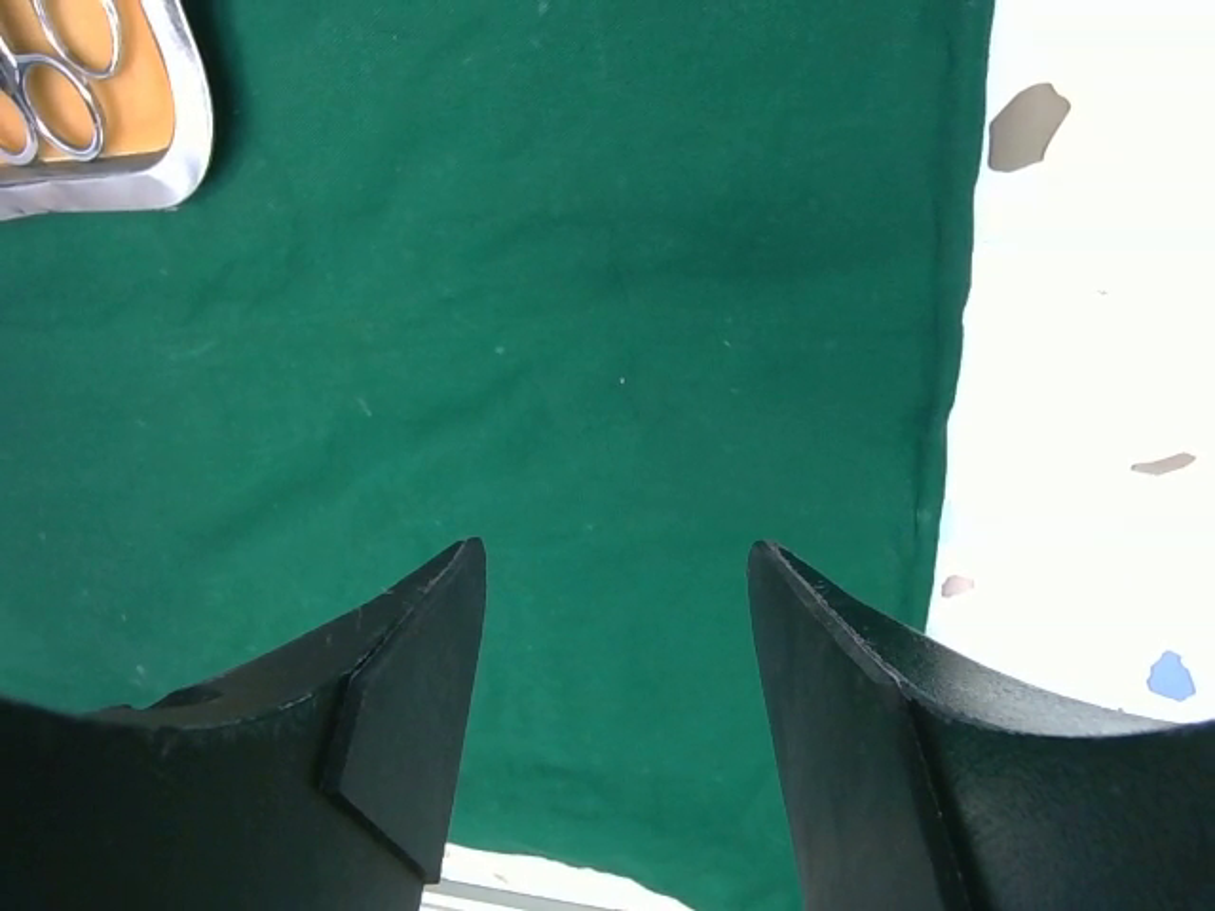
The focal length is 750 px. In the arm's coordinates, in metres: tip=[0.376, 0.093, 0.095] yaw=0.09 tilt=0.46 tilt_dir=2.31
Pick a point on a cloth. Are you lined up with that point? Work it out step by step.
Cloth: at (589, 285)
Going straight down, the gripper lands at: (699, 395)
Offset right in the picture: about -0.032 m
Offset up in the picture: about 0.030 m
Picture right, in the arm's axes = (cos(yaw), sin(yaw)) = (cos(0.09), sin(0.09)) = (0.996, 0.090)
Picture up, in the arm's axes = (-sin(yaw), cos(yaw)) = (-0.090, 0.996)
Move = offset right * picture right + offset up * picture up = -0.032 * (0.996, 0.090) + 0.030 * (-0.090, 0.996) = (-0.035, 0.027) m
Target = tip + move = (0.376, 0.093) + (-0.035, 0.027) = (0.341, 0.120) m
Distance to move = sqrt((-0.035)^2 + 0.027^2) = 0.044 m
Lined up (within 0.02 m)? 0.044 >= 0.02, so no
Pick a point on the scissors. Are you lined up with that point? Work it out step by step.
Scissors: at (78, 67)
Going straight down, the gripper lands at: (699, 395)
Offset right in the picture: about -0.180 m
Offset up in the picture: about 0.085 m
Picture right, in the arm's axes = (cos(yaw), sin(yaw)) = (cos(0.09), sin(0.09)) = (0.996, 0.090)
Picture up, in the arm's axes = (-sin(yaw), cos(yaw)) = (-0.090, 0.996)
Move = offset right * picture right + offset up * picture up = -0.180 * (0.996, 0.090) + 0.085 * (-0.090, 0.996) = (-0.187, 0.068) m
Target = tip + move = (0.376, 0.093) + (-0.187, 0.068) = (0.189, 0.161) m
Distance to move = sqrt((-0.187)^2 + 0.068^2) = 0.199 m
Lined up (within 0.02 m)? 0.199 >= 0.02, so no
